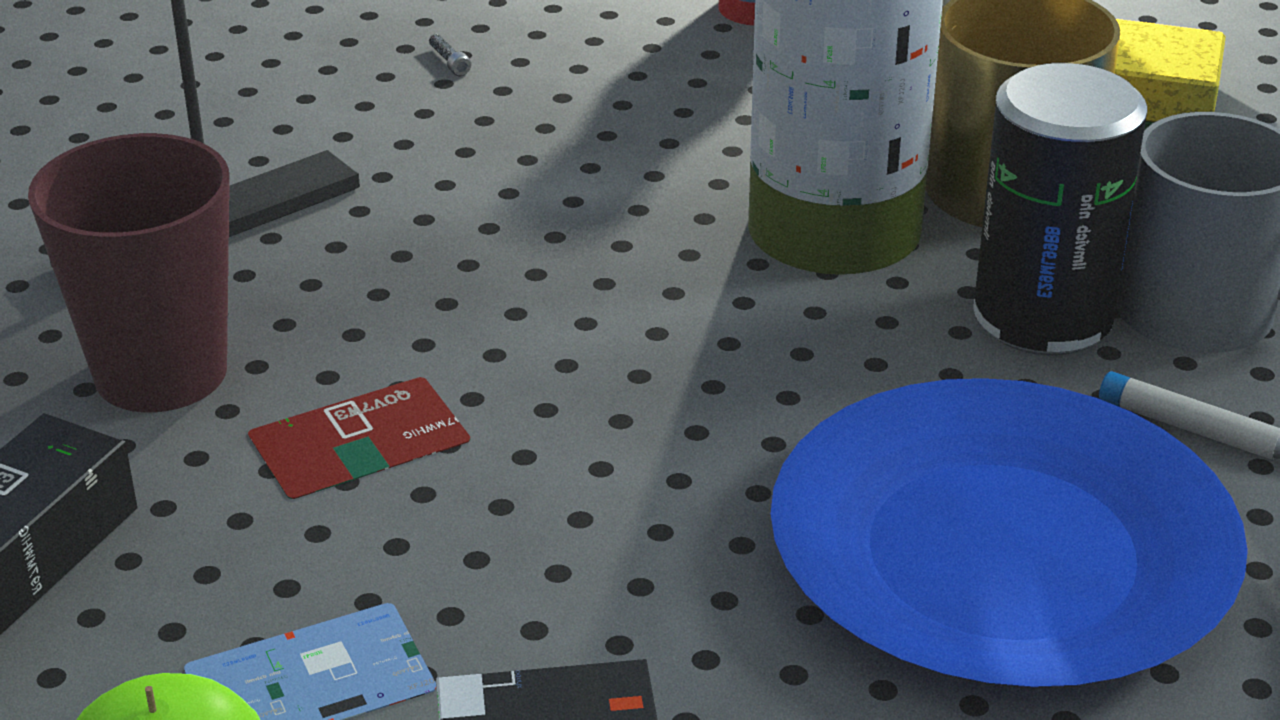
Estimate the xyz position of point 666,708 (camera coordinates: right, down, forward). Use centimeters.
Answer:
(1.0, 13.2, 80.8)

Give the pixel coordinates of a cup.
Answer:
(145, 277)

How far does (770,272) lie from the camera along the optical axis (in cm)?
104.8

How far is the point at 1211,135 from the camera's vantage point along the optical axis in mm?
1007

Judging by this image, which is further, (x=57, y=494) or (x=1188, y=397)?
(x=1188, y=397)

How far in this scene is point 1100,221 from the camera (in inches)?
37.26

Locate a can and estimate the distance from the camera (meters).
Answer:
(1058,207), 0.940 meters

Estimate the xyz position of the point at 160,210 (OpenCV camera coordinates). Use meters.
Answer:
(-0.219, -0.068, 0.971)

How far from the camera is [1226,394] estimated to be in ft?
3.173

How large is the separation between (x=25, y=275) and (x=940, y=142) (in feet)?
1.512

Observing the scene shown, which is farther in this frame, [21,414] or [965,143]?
[965,143]

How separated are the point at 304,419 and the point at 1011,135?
338 millimetres

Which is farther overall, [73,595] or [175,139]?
[175,139]

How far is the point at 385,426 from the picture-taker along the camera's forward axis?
948 mm

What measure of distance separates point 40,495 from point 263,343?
6.81 inches

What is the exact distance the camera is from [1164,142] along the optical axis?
1003 millimetres

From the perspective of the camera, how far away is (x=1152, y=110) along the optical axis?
3.771 ft

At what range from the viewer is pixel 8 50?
4.060 ft

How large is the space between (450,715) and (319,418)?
33.8 cm
